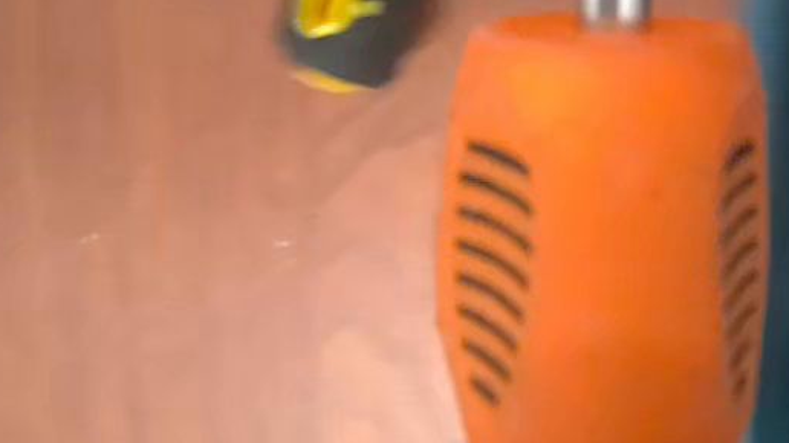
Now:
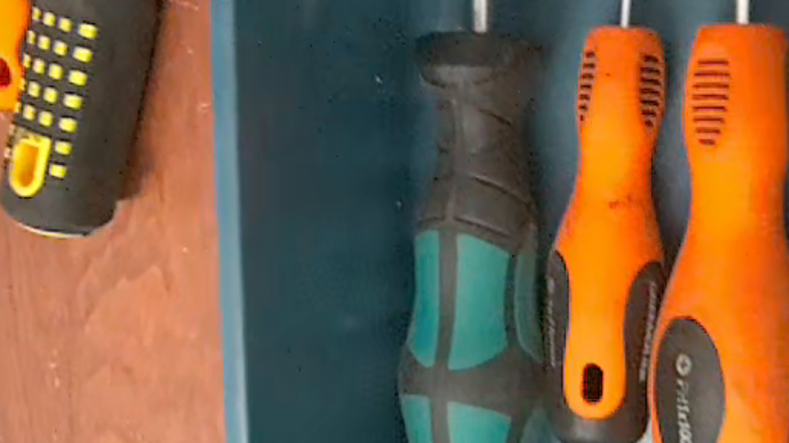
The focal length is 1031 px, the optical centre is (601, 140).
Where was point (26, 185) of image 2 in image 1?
[317, 24]
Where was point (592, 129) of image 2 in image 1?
out of view
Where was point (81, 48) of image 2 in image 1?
out of view
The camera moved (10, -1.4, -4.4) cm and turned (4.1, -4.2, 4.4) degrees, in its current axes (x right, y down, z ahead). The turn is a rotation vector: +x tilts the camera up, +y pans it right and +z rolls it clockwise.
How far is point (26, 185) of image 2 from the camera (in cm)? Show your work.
Match in image 1: (317, 24)
Lens distortion: small, but non-square pixels can throw off triangulation
Depth ≈ 25.4 cm
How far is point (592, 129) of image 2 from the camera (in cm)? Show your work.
Match in image 1: out of view, so can't triangulate
Depth ≈ 21.7 cm
